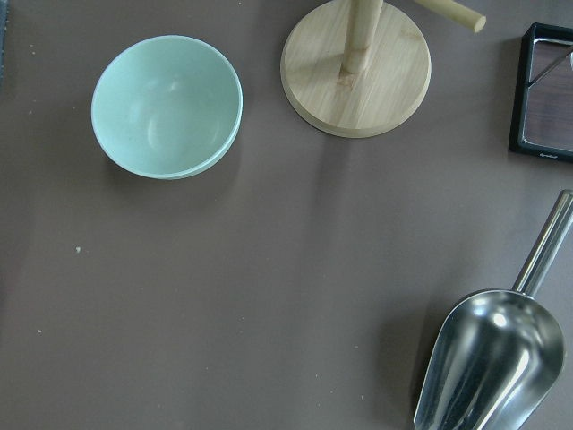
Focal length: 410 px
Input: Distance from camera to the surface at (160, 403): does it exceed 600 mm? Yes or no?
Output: no
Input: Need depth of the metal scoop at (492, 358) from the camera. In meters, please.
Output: 0.341
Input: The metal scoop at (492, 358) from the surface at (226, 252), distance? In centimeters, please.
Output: 24.7
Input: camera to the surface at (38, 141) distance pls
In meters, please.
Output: 0.423
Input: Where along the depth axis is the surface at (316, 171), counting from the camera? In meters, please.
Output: 0.404
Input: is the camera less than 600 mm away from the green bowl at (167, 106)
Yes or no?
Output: yes
